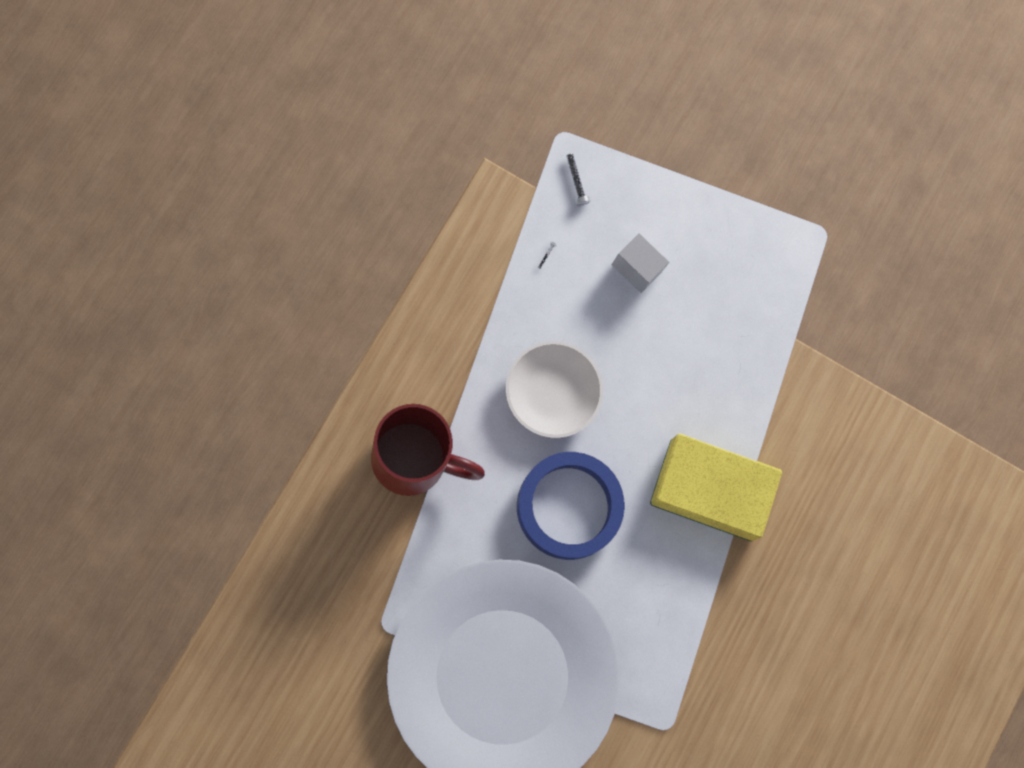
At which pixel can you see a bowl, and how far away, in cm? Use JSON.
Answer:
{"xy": [554, 389], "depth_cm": 162.1}

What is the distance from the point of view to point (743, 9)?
270.3 cm

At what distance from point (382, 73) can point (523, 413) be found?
1.154m

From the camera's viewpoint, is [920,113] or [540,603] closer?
[540,603]

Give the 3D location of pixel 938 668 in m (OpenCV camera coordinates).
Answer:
(0.414, 0.276, 1.615)

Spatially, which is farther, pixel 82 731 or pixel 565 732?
pixel 82 731

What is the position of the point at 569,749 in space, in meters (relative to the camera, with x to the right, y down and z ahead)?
(0.053, 0.340, 1.545)

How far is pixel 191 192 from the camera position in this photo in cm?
254.3

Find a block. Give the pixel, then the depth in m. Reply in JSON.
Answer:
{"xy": [640, 262], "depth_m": 1.616}

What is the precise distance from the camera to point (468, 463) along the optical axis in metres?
1.516

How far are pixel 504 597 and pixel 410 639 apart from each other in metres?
0.098

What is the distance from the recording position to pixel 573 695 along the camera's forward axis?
61.52 inches

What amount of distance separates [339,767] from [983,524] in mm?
672

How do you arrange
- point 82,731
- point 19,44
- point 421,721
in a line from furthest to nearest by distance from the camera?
point 19,44 > point 82,731 > point 421,721

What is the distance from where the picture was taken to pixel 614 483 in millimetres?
1589

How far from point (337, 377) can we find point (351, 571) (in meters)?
0.965

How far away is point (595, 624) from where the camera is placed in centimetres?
156.7

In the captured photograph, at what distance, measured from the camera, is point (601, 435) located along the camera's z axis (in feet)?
5.318

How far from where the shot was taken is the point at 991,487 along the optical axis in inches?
65.22
